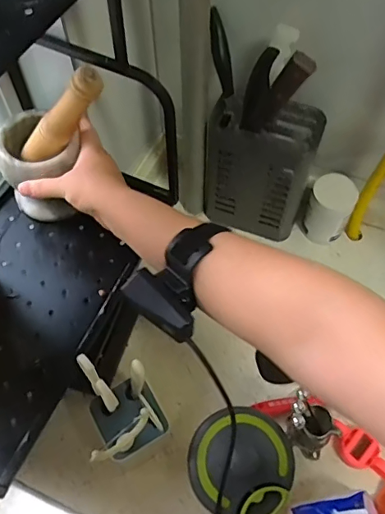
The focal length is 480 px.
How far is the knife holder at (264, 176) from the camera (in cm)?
72.4
